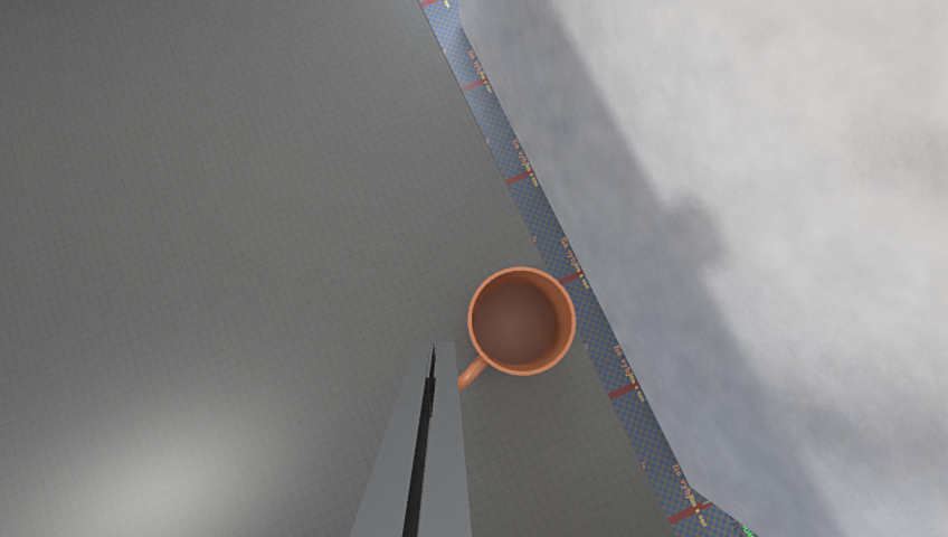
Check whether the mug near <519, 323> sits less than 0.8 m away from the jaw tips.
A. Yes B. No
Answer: A
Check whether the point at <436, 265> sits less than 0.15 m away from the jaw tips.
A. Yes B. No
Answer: B
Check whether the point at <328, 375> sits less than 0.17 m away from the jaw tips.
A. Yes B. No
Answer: B
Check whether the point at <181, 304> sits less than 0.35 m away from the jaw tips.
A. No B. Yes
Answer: A
